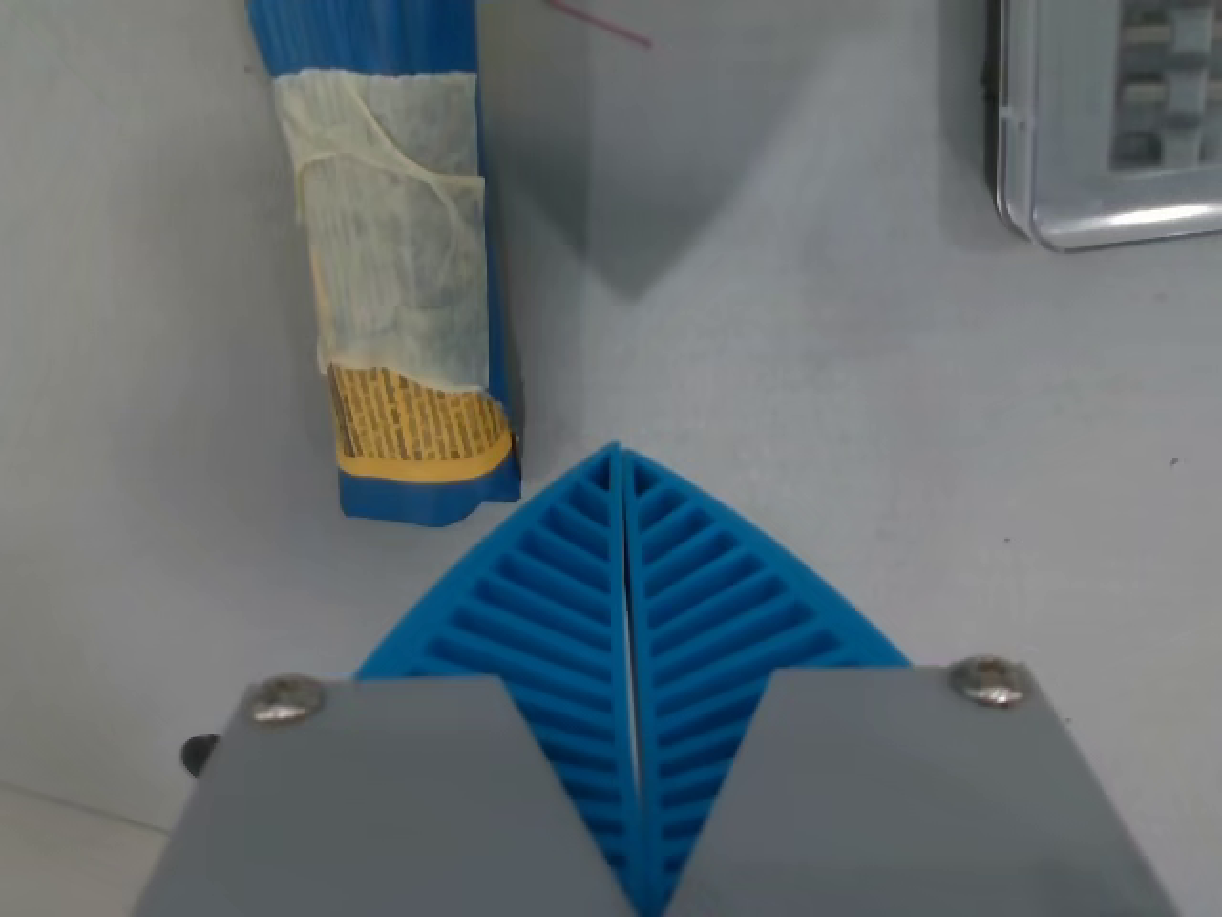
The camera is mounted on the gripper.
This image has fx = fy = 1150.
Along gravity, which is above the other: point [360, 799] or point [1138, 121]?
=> Point [360, 799] is higher.
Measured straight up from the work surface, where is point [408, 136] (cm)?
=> It's 3.2 cm up.
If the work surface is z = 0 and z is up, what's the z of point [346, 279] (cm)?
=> Its height is 2.7 cm.
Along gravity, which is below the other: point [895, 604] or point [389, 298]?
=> It's point [895, 604].
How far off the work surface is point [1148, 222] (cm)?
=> It's 2.1 cm up.
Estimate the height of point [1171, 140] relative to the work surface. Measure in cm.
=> It's 1.8 cm up.
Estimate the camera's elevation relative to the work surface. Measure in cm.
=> It's 22.0 cm up.
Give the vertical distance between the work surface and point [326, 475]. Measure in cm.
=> It's 0.0 cm up.
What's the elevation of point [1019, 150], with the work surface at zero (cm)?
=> Its height is 1.7 cm.
